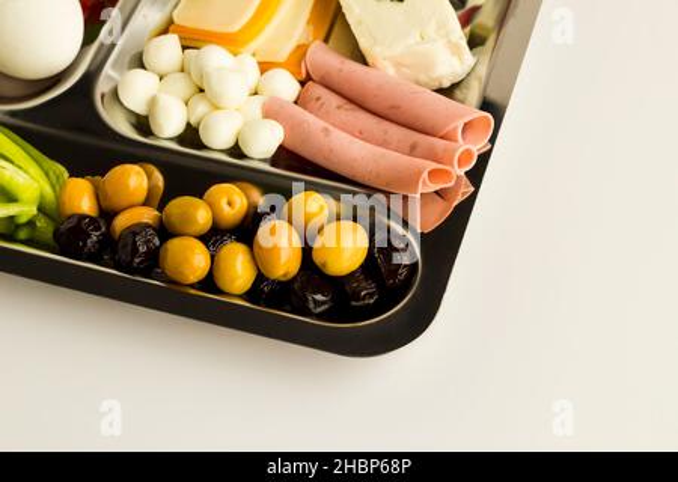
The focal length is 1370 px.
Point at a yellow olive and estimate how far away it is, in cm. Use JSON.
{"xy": [277, 250], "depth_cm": 54.6}
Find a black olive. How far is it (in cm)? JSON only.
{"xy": [393, 259], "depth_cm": 55.3}
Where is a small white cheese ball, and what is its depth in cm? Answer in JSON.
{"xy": [137, 91], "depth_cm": 62.3}
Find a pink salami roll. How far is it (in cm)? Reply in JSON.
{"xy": [356, 154], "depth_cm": 59.9}
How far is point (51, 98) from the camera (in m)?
0.622
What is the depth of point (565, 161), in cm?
62.1
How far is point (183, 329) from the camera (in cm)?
56.2
